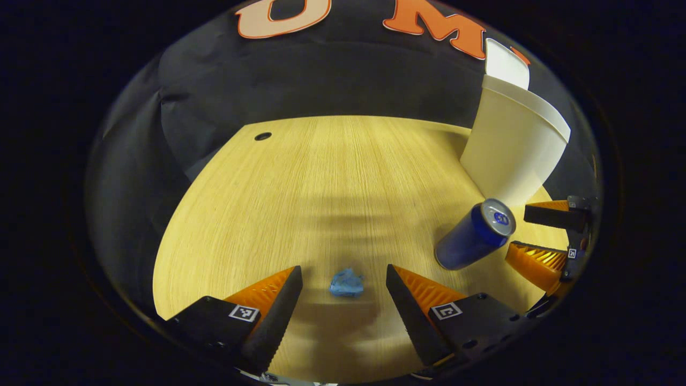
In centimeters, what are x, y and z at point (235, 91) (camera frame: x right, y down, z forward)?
(-33.7, -37.2, 36.1)

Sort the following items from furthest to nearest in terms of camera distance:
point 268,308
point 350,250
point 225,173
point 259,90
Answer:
point 259,90
point 225,173
point 350,250
point 268,308

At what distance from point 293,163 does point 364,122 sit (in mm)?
274

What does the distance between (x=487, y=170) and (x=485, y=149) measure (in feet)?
0.156

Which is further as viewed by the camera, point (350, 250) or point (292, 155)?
point (292, 155)

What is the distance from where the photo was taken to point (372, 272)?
16.7 centimetres

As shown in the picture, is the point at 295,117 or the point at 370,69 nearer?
the point at 370,69

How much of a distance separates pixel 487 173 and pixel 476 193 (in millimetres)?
48

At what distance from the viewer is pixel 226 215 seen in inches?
8.54

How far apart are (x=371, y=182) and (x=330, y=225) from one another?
10.9 cm

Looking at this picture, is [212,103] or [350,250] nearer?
[350,250]

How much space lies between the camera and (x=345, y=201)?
23.9 cm

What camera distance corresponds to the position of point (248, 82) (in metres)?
0.350

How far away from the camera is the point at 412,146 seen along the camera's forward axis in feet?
1.152

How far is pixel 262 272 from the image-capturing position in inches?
6.37

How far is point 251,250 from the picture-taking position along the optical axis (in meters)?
0.181

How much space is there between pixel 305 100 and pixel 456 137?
0.479 metres

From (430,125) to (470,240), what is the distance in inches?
19.73

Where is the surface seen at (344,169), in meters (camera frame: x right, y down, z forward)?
(0.003, -0.053, 0.293)

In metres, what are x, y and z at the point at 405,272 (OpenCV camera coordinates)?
(0.053, 0.072, 0.126)

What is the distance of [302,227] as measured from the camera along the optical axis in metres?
0.208

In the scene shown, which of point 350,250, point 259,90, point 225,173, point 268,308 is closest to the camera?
point 268,308

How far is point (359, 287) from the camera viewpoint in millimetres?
142
